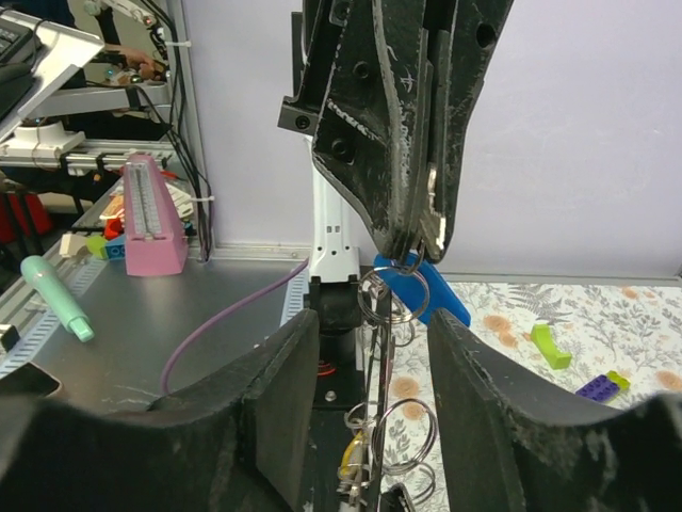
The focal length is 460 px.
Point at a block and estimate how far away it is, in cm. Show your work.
Location: (557, 357)
Edges: (534, 325), (565, 367)
Size in pixels = √((565 - 534)² + (367 - 325)²) = 52 px
True size ≈ 8.0 cm
Depth = focal length · true size / size in pixels = 460 · 8.0 / 52 = 70.8 cm
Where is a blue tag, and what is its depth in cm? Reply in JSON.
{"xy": [403, 285], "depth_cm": 14.3}
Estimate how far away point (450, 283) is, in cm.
86.2
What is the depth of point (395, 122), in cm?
13.6
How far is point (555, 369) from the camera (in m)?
0.693
